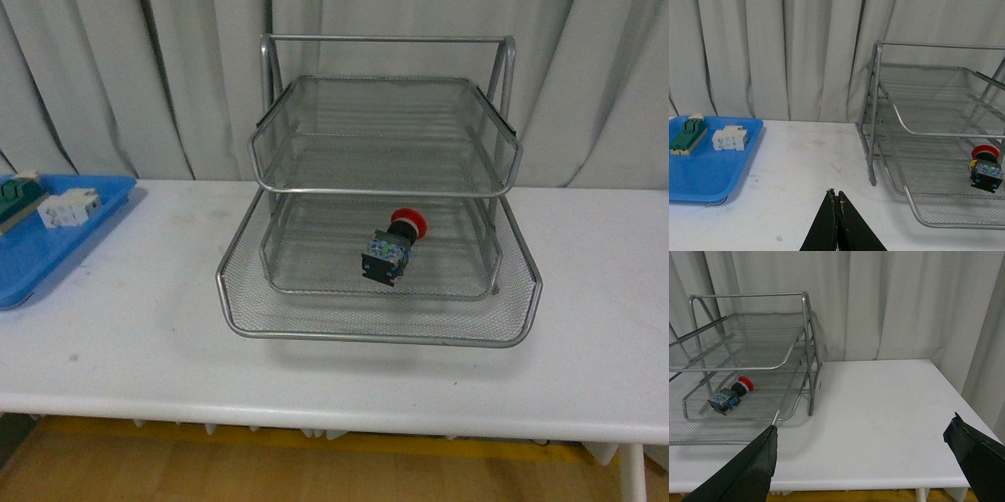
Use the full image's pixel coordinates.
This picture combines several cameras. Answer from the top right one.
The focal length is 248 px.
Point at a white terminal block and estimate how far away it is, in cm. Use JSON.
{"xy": [728, 138], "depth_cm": 59.8}
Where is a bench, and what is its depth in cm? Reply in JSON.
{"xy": [798, 172], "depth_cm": 54.1}
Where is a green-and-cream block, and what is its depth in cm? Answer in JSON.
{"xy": [687, 136], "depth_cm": 60.9}
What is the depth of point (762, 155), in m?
0.598
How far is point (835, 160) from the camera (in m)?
0.587
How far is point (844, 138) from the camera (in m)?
0.681
